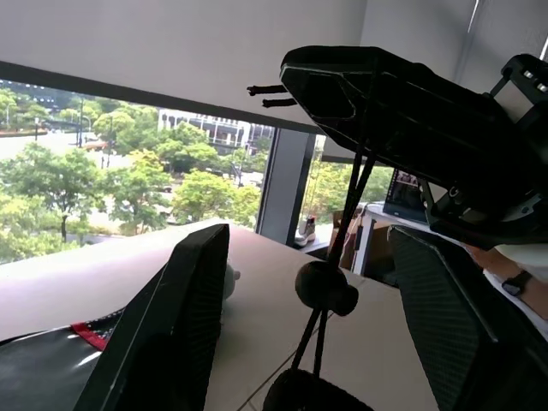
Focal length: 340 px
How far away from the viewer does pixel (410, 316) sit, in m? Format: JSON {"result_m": 0.090}
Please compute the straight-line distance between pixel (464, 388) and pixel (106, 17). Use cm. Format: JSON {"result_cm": 58.0}
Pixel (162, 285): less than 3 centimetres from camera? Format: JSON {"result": false}
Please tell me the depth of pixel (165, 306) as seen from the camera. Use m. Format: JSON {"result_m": 0.064}
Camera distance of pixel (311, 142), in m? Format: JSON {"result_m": 1.018}
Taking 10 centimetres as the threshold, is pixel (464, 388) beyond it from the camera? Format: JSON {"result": false}
